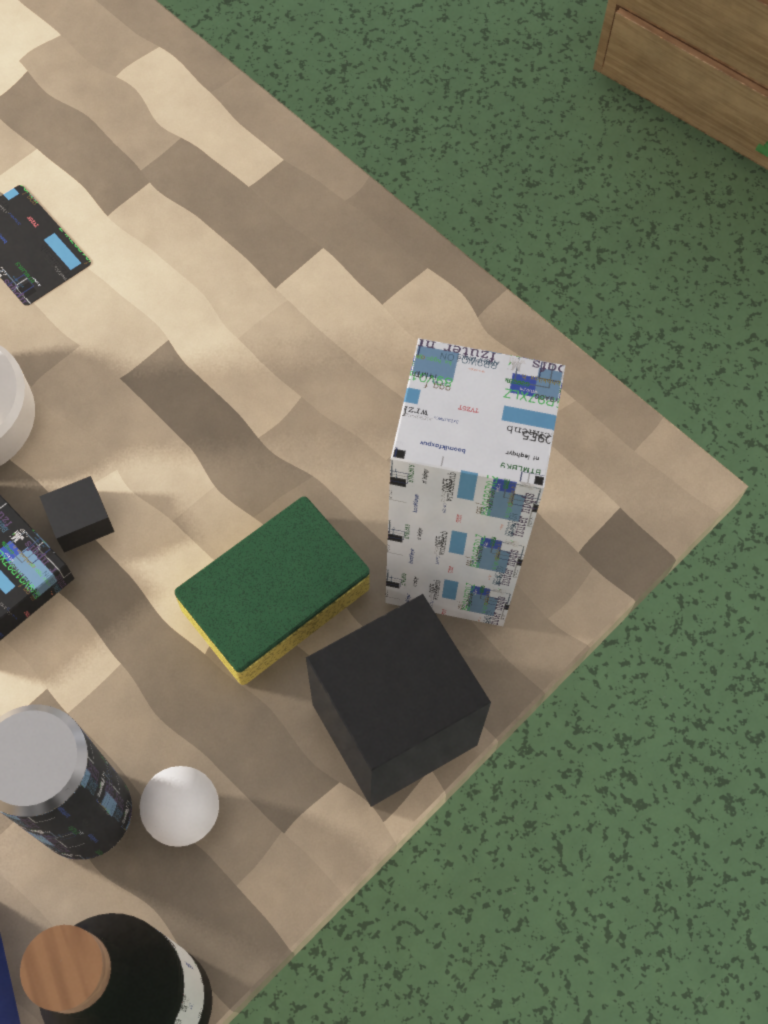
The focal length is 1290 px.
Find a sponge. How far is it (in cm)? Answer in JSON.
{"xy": [273, 589], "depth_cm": 74.7}
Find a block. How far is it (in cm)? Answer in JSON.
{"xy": [76, 514], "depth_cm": 77.5}
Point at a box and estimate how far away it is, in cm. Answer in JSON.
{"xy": [397, 699], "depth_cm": 65.9}
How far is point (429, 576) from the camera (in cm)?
72.3
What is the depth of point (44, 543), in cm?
76.5
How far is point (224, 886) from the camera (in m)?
0.710
